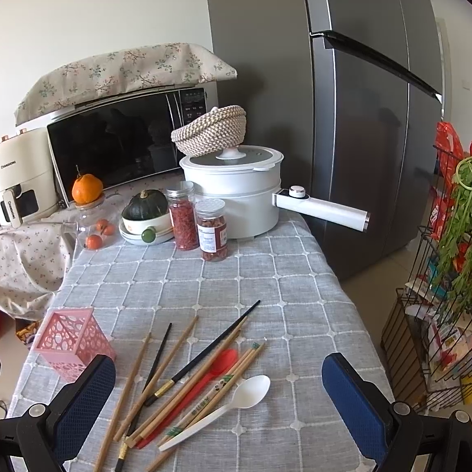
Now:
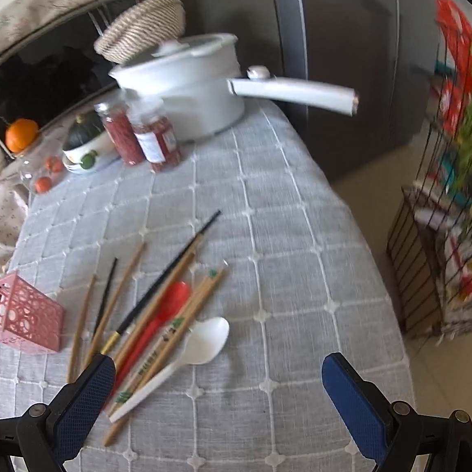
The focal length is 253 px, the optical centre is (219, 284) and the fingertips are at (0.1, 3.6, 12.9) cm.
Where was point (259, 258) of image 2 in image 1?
[290, 338]
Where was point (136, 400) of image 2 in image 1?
[187, 434]
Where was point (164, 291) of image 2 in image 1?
[216, 354]
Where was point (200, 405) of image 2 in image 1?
[243, 440]
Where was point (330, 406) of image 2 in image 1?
[343, 440]
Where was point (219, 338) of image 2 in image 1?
[261, 389]
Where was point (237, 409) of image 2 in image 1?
[273, 442]
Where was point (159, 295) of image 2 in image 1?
[212, 357]
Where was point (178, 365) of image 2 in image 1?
[227, 408]
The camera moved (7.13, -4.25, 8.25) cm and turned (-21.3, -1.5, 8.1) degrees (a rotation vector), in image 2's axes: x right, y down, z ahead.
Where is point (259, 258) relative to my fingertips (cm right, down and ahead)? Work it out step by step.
Match in image 1: (290, 338)
Lens distortion: too large to triangulate
Estimated depth ≈ 27.8 cm
Right of the camera = (x − centre x) × depth ÷ focal length = (259 − 219) × 27.8 ÷ 253 = 4.4 cm
Down from the camera = (y − centre y) × depth ÷ focal length = (258 − 284) × 27.8 ÷ 253 = -2.9 cm
Offset = (right, down, depth) − fingertips = (4.4, -2.9, 27.8) − (0.1, 3.6, 12.9) = (4.3, -6.5, 14.9) cm
Between the fingers? no
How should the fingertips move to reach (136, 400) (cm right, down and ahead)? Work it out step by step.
Match in image 1: (187, 434)
Lens distortion: too large to triangulate
Estimated depth ≈ 22.1 cm
Right of the camera ≈ -8.2 cm
Down from the camera ≈ 11.4 cm
Offset = (right, down, depth) − fingertips = (-8.2, 11.4, 22.1) − (0.1, 3.6, 12.9) = (-8.3, 7.8, 9.2) cm
Between the fingers? no
